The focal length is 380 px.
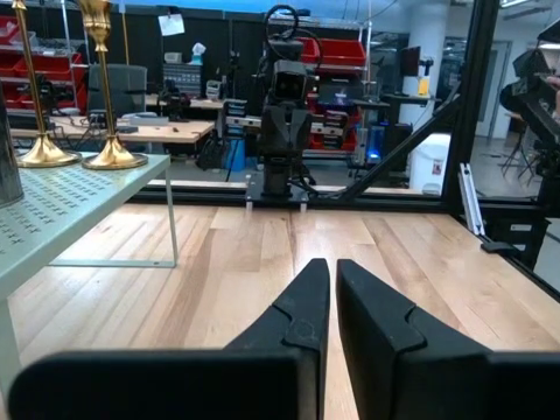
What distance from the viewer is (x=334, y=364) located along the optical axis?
0.344 metres

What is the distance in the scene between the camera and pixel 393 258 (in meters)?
0.565

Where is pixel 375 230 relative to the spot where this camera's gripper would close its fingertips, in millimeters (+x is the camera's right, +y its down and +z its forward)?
(156, 17, 563)

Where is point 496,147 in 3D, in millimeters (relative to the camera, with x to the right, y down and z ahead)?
(1914, -551, 3231)

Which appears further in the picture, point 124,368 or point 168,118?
point 168,118

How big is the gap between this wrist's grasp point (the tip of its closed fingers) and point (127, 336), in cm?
33.3

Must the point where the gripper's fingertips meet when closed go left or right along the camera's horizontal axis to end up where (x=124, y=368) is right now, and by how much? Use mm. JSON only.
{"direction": "left", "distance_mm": 30}

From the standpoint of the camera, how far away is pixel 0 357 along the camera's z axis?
0.605 ft

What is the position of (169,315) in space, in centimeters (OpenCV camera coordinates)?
(-11.8, 11.4, 41.1)

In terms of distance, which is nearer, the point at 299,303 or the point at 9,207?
the point at 299,303

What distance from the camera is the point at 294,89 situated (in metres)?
0.543

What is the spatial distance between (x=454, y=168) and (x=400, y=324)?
0.768 metres

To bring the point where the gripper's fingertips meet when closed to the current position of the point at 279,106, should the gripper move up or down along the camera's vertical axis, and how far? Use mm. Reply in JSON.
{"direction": "up", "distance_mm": 166}

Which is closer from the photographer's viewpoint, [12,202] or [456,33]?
[12,202]

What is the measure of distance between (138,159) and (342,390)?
313 mm

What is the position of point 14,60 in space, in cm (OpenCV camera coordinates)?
(-223.3, -126.3, 328.5)

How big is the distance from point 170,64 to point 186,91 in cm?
23.6

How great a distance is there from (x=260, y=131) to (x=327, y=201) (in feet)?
0.897

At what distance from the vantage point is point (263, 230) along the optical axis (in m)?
0.651

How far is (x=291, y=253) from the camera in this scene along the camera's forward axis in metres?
0.566

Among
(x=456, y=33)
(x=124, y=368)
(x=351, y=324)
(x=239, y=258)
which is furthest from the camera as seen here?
(x=456, y=33)

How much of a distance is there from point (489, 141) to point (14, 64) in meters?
4.159

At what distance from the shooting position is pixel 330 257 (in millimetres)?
561

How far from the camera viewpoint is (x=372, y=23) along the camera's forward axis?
361.8cm

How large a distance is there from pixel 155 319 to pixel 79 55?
3621mm

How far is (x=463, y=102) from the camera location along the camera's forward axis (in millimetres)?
707

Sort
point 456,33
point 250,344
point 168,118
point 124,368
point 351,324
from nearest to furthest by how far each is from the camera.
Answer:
point 124,368 → point 250,344 → point 351,324 → point 168,118 → point 456,33
